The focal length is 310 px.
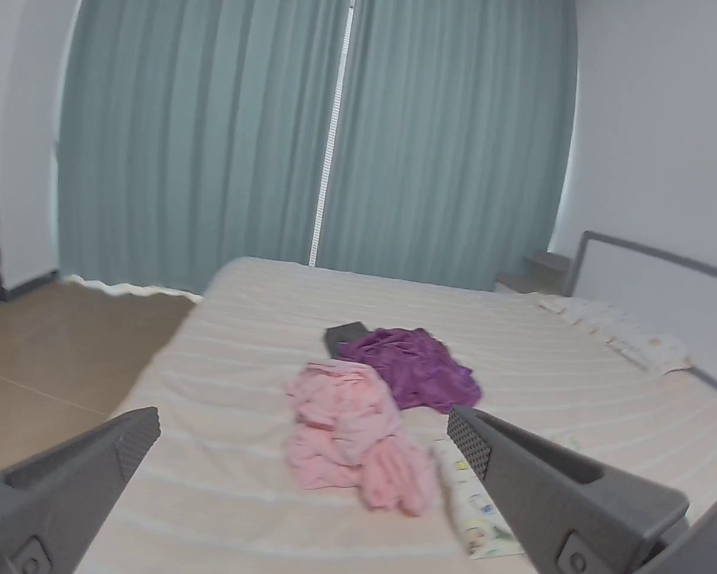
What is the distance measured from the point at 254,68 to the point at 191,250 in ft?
3.550

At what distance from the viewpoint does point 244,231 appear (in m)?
1.606

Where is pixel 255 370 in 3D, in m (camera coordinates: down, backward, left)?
(0.176, -0.604, 0.208)

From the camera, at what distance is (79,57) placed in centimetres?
102.2

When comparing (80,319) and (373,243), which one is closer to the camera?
(80,319)

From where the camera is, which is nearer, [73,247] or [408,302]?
[408,302]

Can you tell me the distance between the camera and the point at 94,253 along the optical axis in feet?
4.769

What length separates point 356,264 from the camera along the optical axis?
1.818 m

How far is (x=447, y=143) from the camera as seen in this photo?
1686 mm

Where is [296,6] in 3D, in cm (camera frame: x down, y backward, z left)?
(-150.9, -124.6, 27.4)

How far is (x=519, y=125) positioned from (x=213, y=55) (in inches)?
73.74

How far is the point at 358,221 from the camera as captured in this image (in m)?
1.735

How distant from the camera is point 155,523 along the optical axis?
0.256 m

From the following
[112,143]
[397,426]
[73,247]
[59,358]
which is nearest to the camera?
[397,426]

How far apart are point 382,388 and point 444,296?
990 millimetres

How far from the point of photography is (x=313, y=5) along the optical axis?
126.4 cm

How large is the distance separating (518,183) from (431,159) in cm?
64.9

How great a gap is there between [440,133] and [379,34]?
658mm

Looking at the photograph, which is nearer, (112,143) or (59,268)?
(112,143)

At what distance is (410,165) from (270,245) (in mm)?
922

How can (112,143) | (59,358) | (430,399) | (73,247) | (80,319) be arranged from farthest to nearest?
(73,247), (112,143), (80,319), (59,358), (430,399)

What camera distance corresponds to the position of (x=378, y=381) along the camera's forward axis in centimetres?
50.7

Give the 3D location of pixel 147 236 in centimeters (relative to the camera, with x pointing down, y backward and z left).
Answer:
(-28.2, -149.5, 120.9)
